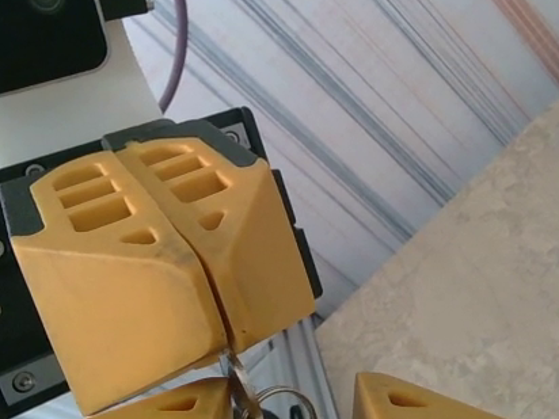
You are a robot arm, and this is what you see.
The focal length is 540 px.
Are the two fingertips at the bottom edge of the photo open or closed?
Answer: The two fingertips at the bottom edge are open, with a clear gap between them.
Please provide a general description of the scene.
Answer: A robotic gripper with large yellow-orange fingers and dark mounting parts occupies the left side, with a small metallic item and a ring at its fingertips. Two more yellow fingertips enter from the bottom edge. Behind them are a mottled beige surface and a pale surface with blue-grey and reddish stripes.
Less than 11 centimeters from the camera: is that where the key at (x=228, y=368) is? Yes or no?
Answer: Yes.
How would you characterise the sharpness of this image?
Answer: Somewhat soft and slightly grainy
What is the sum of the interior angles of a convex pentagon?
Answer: 540 degrees
